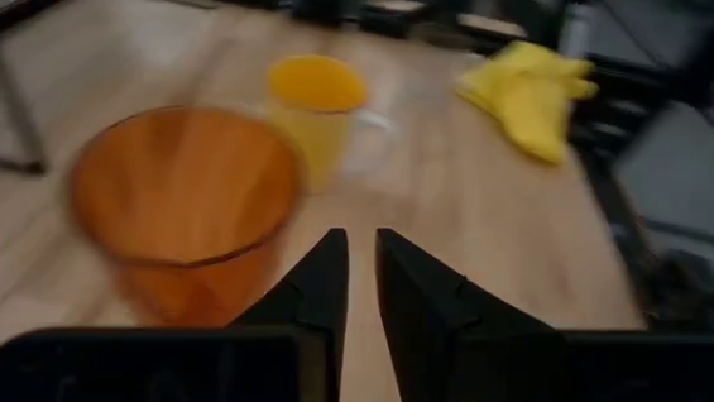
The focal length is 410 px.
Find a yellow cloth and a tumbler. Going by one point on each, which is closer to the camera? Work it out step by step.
Yellow cloth: pixel (528, 91), depth ≈ 51.0 cm
Tumbler: pixel (185, 206), depth ≈ 21.4 cm
Comparison: 21.4 < 51.0
Closer: tumbler
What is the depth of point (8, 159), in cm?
35.6
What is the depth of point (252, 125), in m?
0.190
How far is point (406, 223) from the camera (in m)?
0.378
